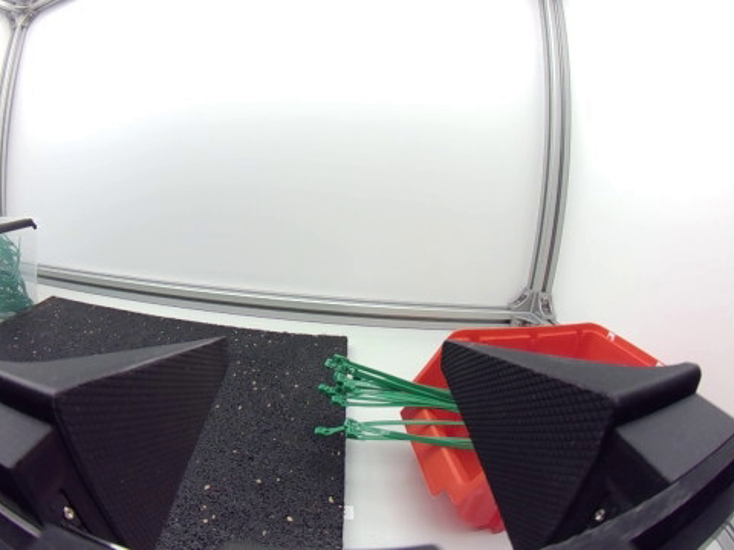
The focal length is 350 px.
what depth is pixel <543, 268> at
a: 1196 mm b: 612 mm
-> b
Depth to pixel <276, 414>, please.
a: 331 mm b: 160 mm
-> a
Find the real distance, not the image one, between pixel <617, 287> and pixel <276, 414>.
a: 1525 mm b: 869 mm c: 495 mm
-> c
